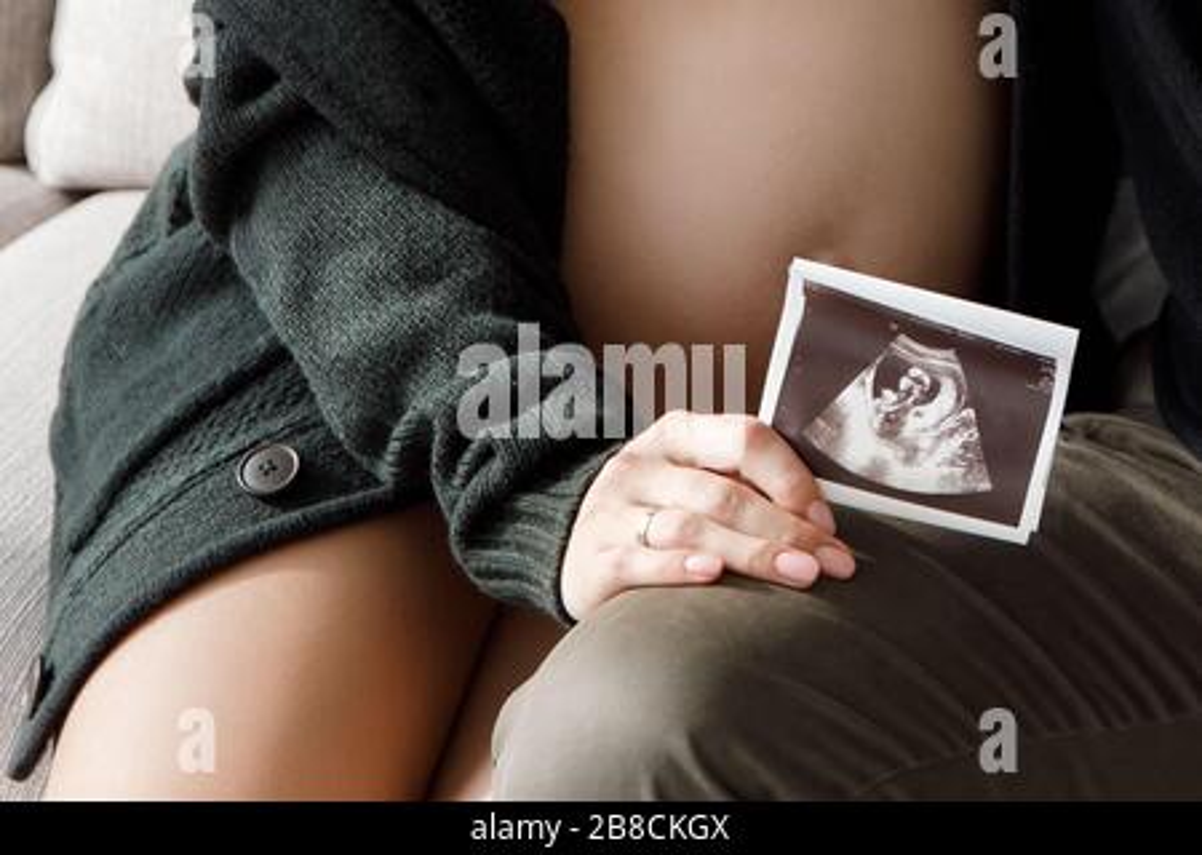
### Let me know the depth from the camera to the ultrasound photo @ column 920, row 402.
around 76.5 centimeters

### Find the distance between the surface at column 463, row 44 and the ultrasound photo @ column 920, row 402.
around 22.1 centimeters

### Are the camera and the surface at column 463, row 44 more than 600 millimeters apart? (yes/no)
yes

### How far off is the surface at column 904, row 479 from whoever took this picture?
around 76.5 centimeters

